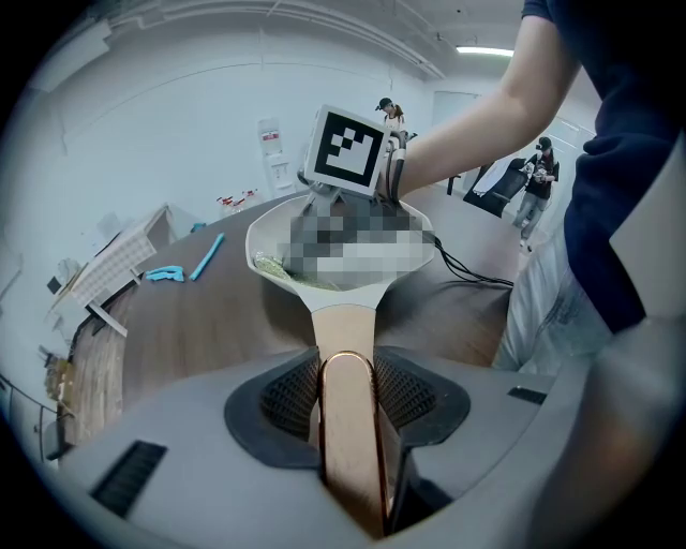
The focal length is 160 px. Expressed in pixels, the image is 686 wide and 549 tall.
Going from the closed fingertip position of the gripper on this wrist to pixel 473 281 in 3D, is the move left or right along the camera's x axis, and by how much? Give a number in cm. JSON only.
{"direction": "right", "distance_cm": 24.1}

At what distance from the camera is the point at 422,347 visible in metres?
0.190

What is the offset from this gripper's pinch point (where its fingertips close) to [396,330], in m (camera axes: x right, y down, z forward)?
(0.064, 0.029, 0.101)

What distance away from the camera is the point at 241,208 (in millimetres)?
1631

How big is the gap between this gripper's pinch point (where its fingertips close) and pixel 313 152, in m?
0.152

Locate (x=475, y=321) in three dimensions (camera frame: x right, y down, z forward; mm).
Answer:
(205, 79, 208)

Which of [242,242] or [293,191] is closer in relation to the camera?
[242,242]

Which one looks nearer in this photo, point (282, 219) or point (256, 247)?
point (256, 247)

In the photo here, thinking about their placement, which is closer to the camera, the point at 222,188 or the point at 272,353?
the point at 272,353

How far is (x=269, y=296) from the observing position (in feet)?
0.855

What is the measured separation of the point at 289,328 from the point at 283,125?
8.976 ft

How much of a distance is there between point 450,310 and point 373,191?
0.214 m

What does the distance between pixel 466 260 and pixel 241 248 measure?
1.754 ft

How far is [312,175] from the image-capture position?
4.73 inches

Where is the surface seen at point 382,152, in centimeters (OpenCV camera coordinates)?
(3.4, -10.5, 12.3)

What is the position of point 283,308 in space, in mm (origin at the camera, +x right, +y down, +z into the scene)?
(-96, 59, 244)

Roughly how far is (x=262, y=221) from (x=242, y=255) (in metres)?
0.129

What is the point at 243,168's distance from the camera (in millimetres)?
1735

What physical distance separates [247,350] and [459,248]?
0.465 meters

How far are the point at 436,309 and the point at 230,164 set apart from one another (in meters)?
2.556

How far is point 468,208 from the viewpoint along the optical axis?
524 mm

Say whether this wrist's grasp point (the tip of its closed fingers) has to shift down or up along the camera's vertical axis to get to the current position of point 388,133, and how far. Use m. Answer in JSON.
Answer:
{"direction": "up", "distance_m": 0.173}

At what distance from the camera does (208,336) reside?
0.204m

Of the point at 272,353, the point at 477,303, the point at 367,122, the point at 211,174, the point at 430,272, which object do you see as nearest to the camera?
the point at 367,122

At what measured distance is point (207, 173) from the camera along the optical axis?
4.891ft

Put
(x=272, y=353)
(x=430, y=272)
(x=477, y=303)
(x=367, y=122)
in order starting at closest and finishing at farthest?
(x=367, y=122) → (x=272, y=353) → (x=477, y=303) → (x=430, y=272)

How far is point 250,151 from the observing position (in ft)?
5.481
